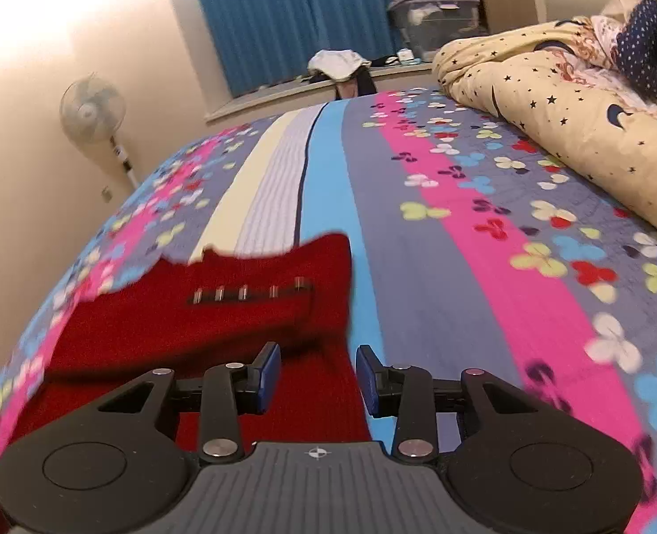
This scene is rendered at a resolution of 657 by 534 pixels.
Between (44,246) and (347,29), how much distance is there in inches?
97.93

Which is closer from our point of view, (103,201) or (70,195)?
(70,195)

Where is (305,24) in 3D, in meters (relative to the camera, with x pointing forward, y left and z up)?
(2.023, 0.159, 1.839)

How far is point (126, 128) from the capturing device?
1.790m

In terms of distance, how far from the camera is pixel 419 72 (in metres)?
1.728

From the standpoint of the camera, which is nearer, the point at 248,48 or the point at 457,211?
the point at 457,211

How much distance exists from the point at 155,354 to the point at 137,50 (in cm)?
215.8

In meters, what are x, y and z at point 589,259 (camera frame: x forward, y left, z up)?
(0.340, -0.345, 0.012)

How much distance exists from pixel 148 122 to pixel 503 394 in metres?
2.338

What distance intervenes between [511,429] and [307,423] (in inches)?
8.81

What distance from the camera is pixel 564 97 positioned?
50.9 cm

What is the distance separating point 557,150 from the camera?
543 mm

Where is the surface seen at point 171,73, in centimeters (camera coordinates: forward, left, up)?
(165.7, 96.8, 122.0)

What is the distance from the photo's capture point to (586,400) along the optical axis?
210mm

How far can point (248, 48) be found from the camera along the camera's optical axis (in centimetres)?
213.8

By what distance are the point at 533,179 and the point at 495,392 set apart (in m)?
0.614

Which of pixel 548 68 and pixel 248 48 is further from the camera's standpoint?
pixel 248 48

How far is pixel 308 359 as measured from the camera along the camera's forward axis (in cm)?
30.2

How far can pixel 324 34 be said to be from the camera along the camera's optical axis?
206.8cm

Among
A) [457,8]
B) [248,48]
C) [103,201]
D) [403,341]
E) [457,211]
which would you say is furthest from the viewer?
[248,48]

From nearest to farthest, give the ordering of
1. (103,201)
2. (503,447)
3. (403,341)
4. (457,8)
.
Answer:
(503,447)
(403,341)
(457,8)
(103,201)

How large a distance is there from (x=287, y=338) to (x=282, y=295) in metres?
0.058

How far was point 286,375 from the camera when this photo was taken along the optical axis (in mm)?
295
